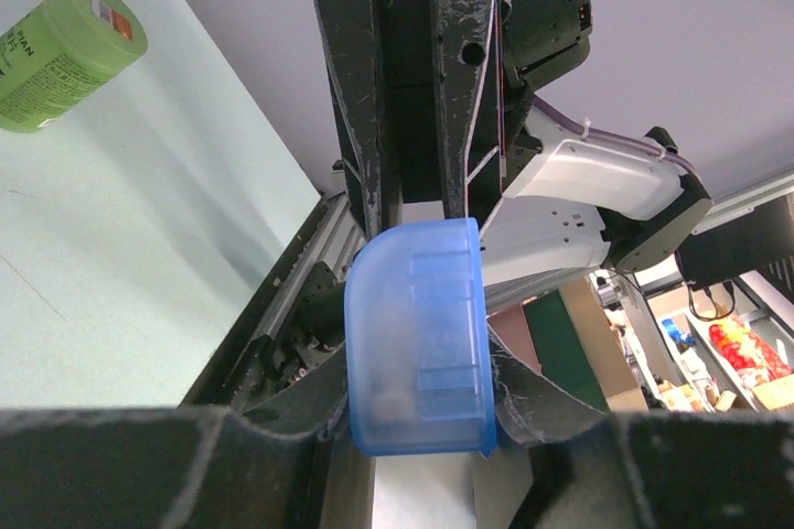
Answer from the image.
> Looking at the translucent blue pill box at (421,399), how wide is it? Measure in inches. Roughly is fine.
roughly 1 in
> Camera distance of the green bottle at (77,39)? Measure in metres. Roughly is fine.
roughly 0.28 m
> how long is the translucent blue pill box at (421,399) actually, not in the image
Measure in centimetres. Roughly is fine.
roughly 4 cm
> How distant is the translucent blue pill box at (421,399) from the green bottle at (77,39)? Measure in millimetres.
roughly 329 mm
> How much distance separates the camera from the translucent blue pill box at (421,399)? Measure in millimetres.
roughly 77 mm
